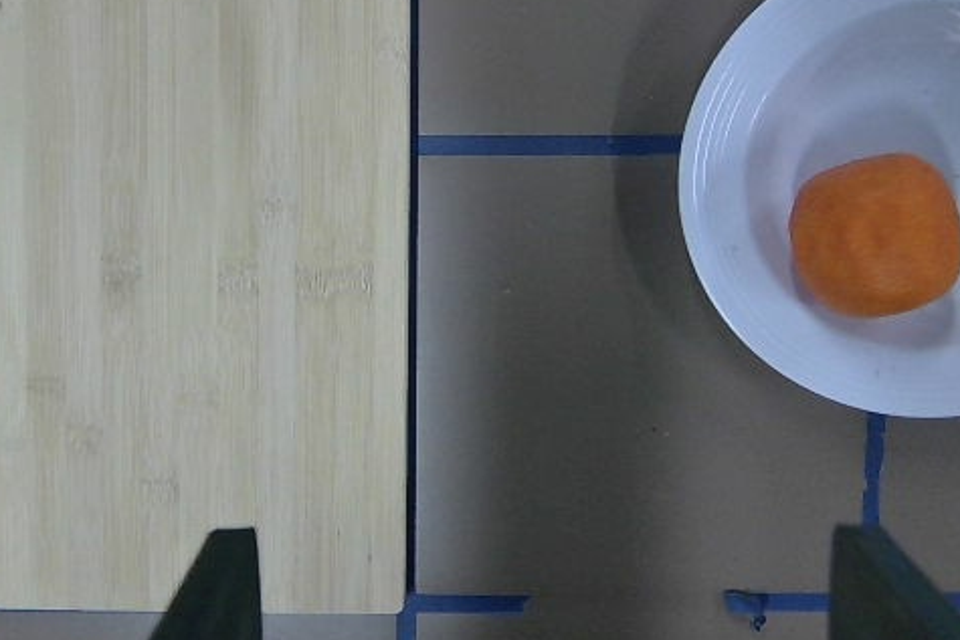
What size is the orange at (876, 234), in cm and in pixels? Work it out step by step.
Physical span ≈ 7.2 cm
Edges: (861, 161), (892, 313)
Apparent span = √((892 − 861)² + (313 − 161)²) = 155 px
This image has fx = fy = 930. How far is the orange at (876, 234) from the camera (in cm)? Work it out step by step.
Distance from the camera = focal length × physical span ÷ apparent span = 930 × 7.2 ÷ 155 = 43.2 cm
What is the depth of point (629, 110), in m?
0.465
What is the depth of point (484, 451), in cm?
47.7
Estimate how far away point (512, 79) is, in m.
0.463
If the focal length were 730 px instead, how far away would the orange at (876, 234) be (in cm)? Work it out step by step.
Distance from the camera = focal length × physical span ÷ apparent span = 730 × 7.2 ÷ 155 = 33.9 cm
